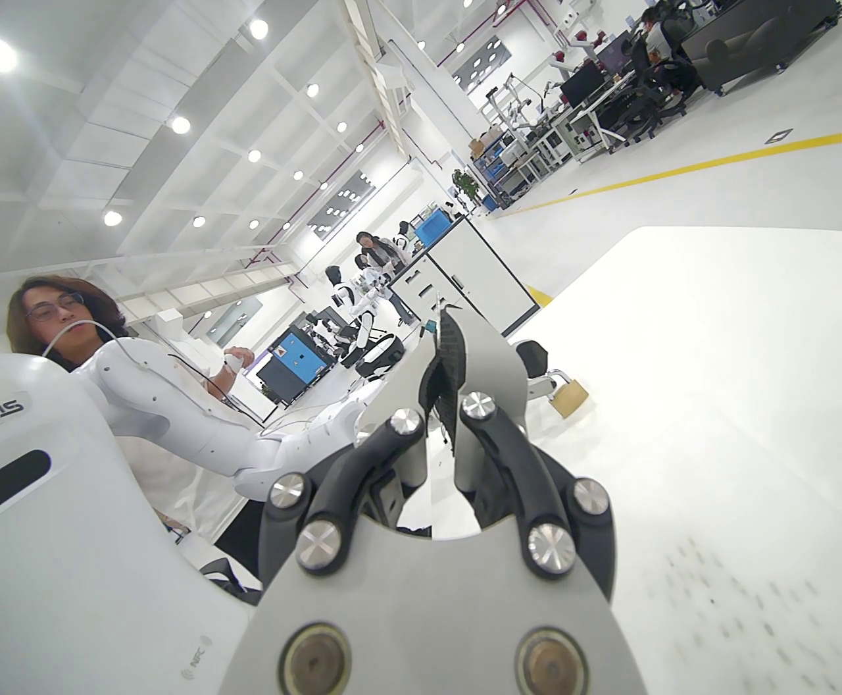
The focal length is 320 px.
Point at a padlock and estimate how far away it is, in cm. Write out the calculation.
Position in the image: (571, 394)
Endpoints: (551, 401), (574, 380)
Apparent size = sqrt((574 - 551)**2 + (401 - 380)**2) = 31 px
Actual size ~ 4.1 cm
Depth = focal length * actual size / apparent size = 320 * 4.1 / 31 = 42.3 cm
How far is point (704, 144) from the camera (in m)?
2.365
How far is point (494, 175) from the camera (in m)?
5.954
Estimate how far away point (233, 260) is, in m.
5.762
